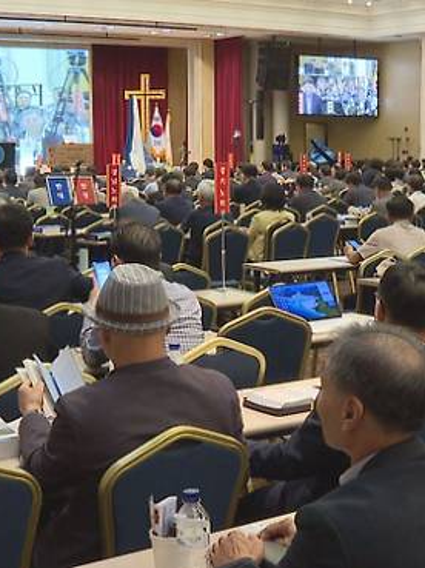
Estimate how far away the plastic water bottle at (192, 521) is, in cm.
223.2
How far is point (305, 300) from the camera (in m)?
5.281
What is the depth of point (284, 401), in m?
3.703
